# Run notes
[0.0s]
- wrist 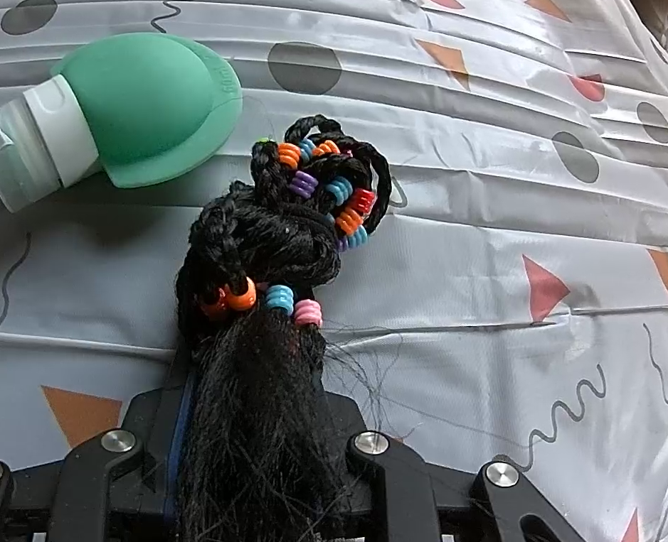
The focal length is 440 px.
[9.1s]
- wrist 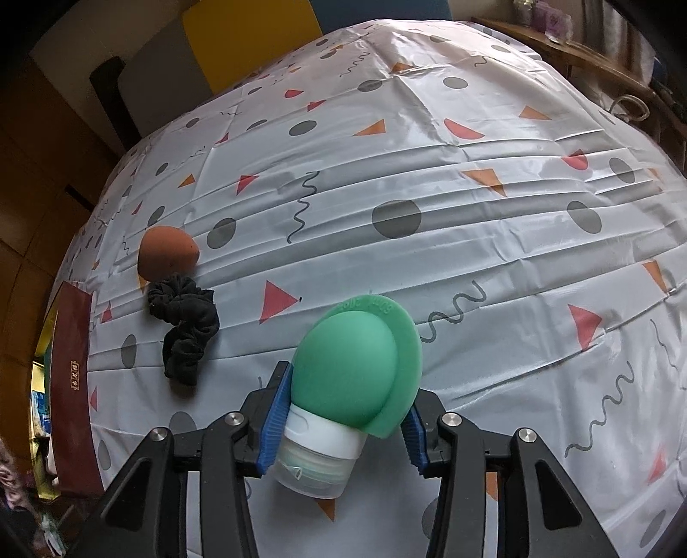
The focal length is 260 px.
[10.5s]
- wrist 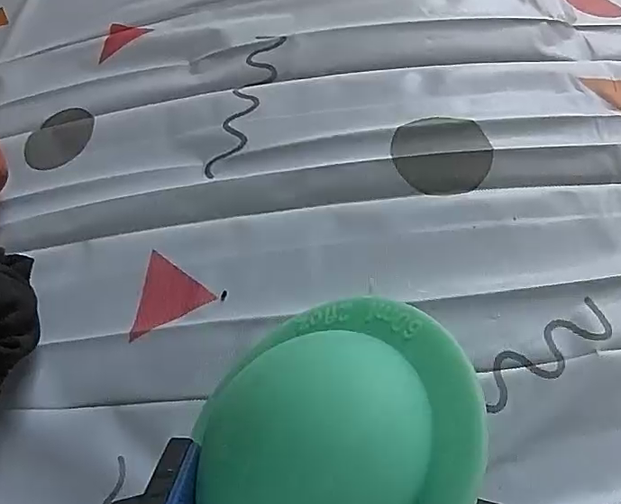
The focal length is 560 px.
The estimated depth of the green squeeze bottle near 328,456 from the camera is 90 mm.
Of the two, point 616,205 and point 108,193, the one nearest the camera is point 616,205.
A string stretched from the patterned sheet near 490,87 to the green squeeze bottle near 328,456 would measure 137 mm.
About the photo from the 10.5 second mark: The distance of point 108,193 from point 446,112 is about 113 mm.
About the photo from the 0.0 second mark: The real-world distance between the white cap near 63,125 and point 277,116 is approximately 79 mm.
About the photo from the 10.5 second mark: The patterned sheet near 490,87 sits 175 mm from the camera.
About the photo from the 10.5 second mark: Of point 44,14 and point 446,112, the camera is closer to point 446,112.
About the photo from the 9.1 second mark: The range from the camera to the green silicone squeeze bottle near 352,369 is 93 mm.
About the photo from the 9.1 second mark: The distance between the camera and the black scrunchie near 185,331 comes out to 141 mm.
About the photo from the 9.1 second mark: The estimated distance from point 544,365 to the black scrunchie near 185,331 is 201 mm.
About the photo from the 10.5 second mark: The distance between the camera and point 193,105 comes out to 189 mm.
